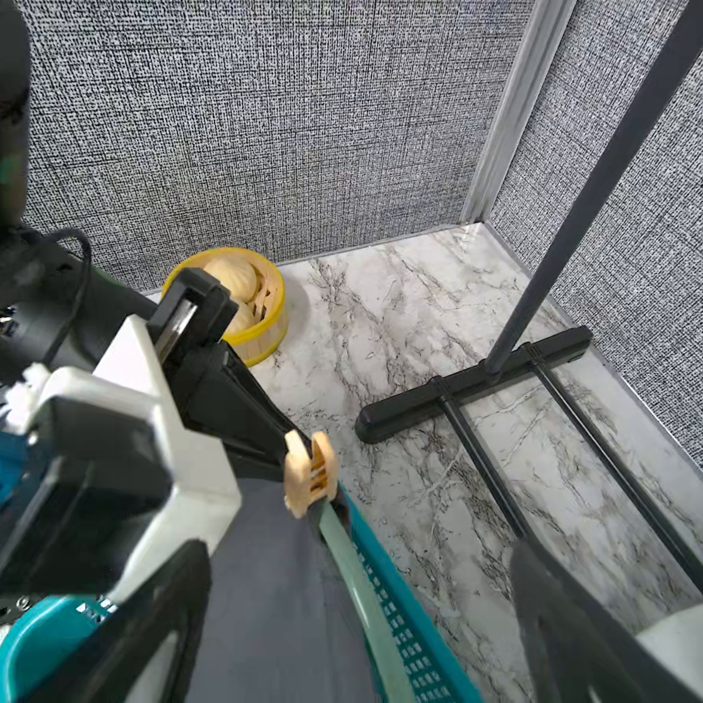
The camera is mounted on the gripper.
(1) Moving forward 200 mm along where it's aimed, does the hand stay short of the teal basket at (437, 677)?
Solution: No.
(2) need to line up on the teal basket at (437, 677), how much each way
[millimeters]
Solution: 56 mm right and 260 mm down, then it's aligned.
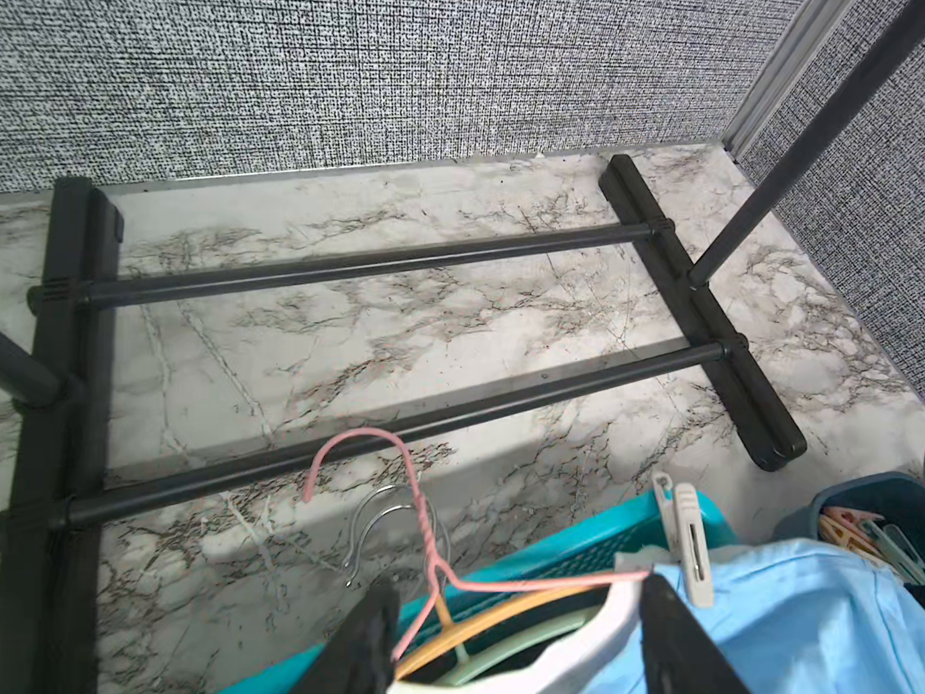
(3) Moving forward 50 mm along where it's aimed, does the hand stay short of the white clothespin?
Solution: Yes.
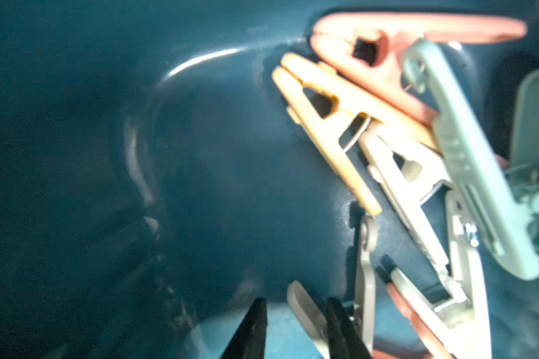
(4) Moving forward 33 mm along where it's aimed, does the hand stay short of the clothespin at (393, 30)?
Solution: No.
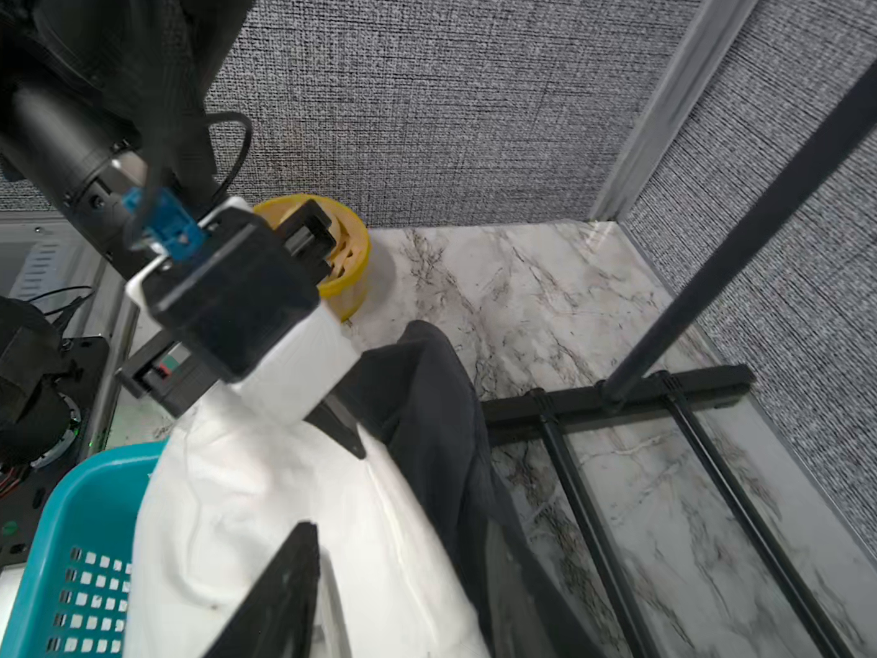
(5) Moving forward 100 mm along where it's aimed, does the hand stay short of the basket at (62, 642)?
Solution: No.
